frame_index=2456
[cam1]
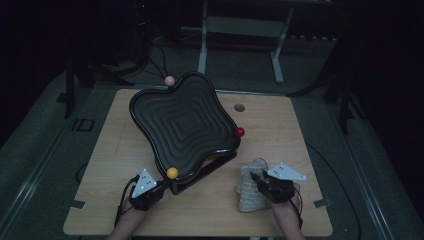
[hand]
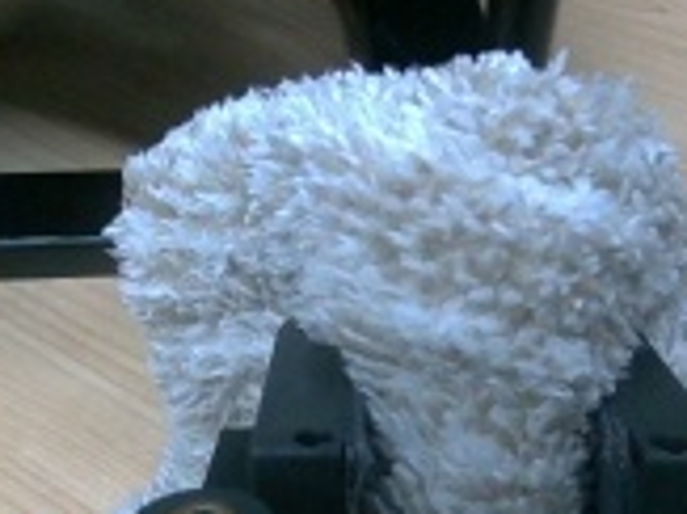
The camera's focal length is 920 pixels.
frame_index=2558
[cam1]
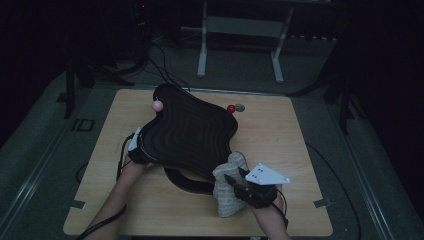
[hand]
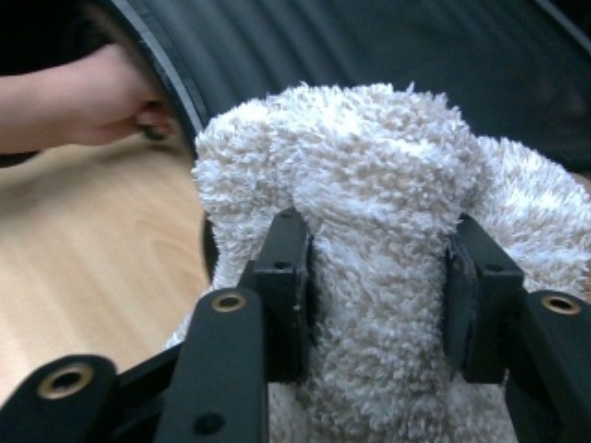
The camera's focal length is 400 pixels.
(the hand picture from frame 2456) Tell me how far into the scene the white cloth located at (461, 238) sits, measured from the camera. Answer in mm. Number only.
93

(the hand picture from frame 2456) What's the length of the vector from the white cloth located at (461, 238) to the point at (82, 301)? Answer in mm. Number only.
166

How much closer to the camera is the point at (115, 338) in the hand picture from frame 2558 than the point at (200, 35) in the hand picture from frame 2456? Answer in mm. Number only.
61

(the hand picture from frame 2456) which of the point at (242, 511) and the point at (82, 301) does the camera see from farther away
point at (82, 301)

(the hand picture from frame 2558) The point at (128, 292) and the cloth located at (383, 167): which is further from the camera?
point at (128, 292)

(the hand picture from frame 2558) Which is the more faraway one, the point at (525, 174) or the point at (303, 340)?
point at (525, 174)

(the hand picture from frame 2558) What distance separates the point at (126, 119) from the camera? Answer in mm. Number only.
335

